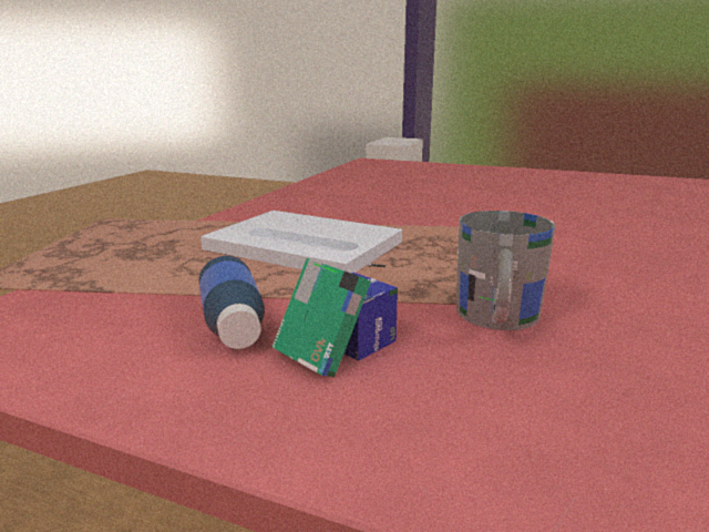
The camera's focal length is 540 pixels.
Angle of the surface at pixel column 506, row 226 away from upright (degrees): 1 deg
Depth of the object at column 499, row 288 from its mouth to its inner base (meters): 0.078 m
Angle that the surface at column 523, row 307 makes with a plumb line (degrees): 3 deg
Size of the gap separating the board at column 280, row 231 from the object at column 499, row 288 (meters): 0.119 m
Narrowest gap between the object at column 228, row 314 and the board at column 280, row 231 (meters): 0.087 m
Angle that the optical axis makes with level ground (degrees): 20 deg
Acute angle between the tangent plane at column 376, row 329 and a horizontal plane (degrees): 90 deg
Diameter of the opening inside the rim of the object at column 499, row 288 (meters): 0.073 m
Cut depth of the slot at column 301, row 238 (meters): 0.010 m
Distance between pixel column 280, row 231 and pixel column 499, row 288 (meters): 0.331 m
